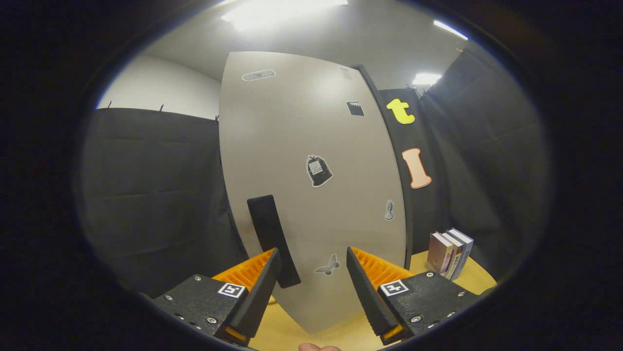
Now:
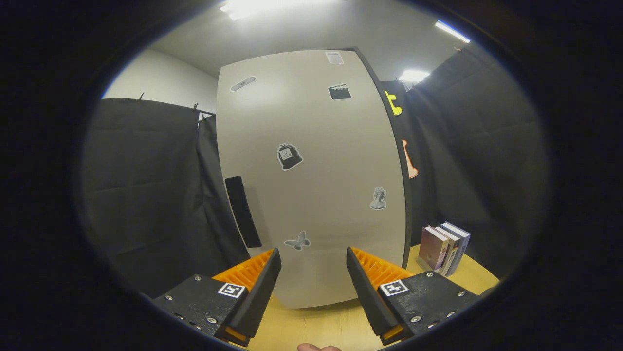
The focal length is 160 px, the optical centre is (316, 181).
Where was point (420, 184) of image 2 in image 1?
[434, 192]
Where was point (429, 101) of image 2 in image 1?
[440, 107]
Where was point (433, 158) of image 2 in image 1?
[447, 165]
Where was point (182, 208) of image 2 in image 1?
[207, 214]
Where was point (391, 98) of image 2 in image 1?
[404, 107]
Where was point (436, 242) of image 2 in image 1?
[441, 247]
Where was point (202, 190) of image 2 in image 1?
[226, 197]
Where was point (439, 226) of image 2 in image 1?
[446, 233]
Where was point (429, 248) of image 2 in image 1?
[435, 254]
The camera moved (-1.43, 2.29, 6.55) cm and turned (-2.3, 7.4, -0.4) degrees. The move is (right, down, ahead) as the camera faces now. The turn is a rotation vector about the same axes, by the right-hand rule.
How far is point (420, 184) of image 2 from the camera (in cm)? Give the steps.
Same point in image 1: (434, 192)
Lens distortion: too large to triangulate
Depth by eye ≈ 93.6 cm
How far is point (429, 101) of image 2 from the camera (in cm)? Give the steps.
Same point in image 1: (440, 107)
Lens distortion: too large to triangulate
Depth by eye ≈ 81.4 cm
